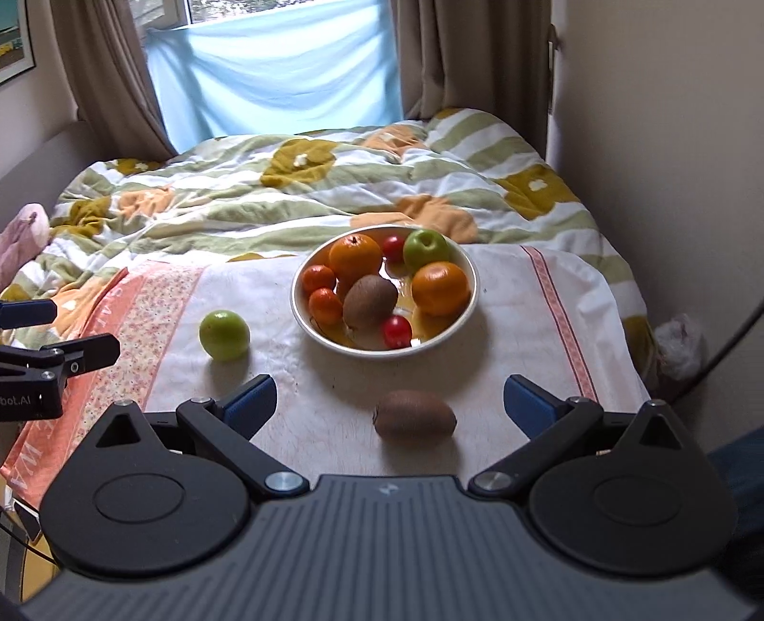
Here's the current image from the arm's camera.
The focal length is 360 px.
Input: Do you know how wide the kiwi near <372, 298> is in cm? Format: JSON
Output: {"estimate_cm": 4.7}
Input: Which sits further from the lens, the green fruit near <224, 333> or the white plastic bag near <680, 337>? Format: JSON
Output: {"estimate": "white plastic bag"}
